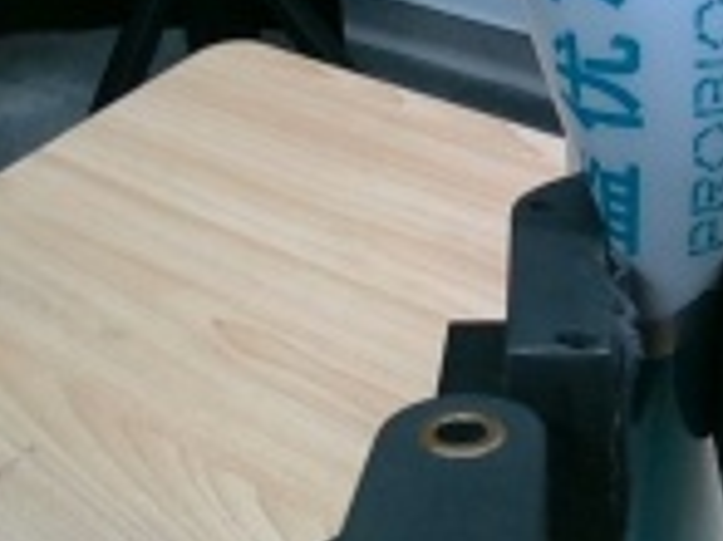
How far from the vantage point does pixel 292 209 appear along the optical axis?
1.644 ft

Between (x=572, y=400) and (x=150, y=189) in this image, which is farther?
(x=150, y=189)

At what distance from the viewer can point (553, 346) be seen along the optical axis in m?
0.077

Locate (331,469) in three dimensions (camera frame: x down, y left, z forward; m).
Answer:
(0.068, 0.008, 0.383)

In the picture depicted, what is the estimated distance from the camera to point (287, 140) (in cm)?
54.5

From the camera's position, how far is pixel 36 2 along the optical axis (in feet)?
5.490

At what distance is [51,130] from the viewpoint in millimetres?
1748

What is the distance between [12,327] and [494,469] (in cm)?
41.8

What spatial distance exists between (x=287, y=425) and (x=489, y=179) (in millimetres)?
166

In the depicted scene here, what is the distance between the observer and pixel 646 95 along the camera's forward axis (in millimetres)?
76

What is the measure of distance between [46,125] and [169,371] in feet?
4.635

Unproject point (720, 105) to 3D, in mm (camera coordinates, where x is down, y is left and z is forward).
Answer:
(-12, -26, 75)

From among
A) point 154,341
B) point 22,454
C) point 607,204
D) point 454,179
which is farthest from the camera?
point 454,179

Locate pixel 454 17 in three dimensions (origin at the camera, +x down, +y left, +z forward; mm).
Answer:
(-389, -145, 1626)

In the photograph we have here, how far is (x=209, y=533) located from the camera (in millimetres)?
371

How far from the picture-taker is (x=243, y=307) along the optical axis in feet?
1.488

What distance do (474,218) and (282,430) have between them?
13.8 cm

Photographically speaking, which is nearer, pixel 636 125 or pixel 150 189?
pixel 636 125

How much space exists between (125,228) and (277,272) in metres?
0.080

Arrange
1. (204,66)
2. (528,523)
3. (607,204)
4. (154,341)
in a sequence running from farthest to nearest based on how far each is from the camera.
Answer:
(204,66) → (154,341) → (607,204) → (528,523)

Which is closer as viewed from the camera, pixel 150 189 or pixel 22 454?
pixel 22 454

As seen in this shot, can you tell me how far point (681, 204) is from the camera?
0.270 ft

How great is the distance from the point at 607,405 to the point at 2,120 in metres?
1.815
